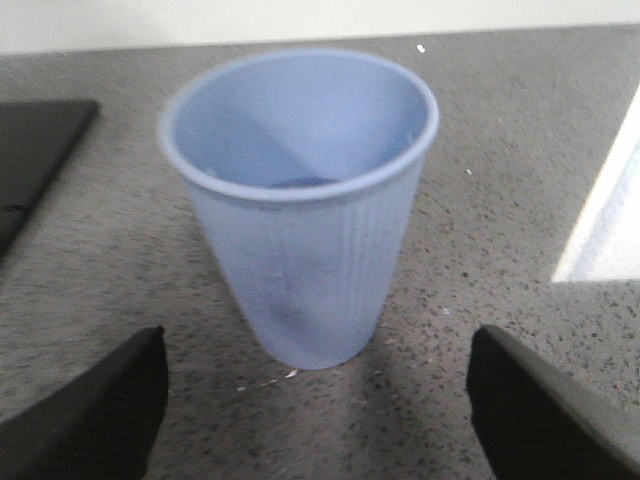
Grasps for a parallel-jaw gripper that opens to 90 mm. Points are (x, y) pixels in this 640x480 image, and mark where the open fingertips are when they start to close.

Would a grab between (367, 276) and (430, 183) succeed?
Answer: No

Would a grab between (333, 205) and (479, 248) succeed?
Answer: Yes

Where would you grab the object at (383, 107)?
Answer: [[216, 280], [430, 153]]

